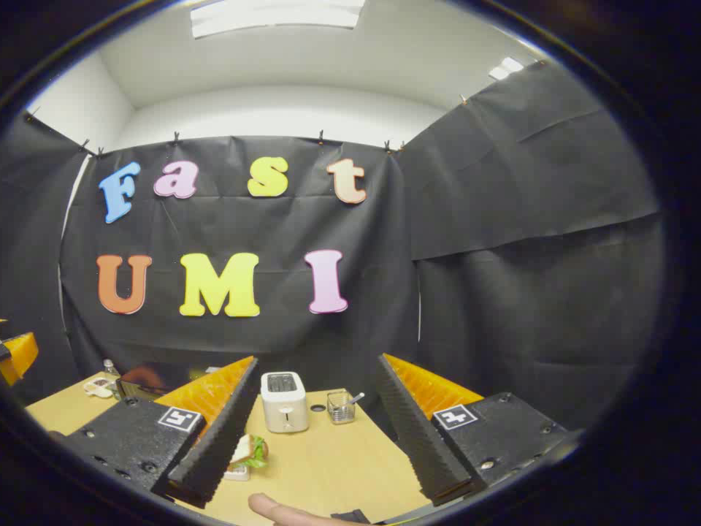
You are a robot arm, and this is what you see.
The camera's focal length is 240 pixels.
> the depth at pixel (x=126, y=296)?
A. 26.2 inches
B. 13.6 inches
A
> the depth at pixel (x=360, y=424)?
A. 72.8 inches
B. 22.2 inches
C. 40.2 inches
B
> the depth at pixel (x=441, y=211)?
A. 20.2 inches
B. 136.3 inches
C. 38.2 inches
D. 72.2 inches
C
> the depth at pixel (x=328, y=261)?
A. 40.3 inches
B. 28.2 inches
A
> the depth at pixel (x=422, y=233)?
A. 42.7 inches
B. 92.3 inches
A
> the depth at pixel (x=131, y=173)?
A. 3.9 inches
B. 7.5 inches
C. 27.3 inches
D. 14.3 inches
C
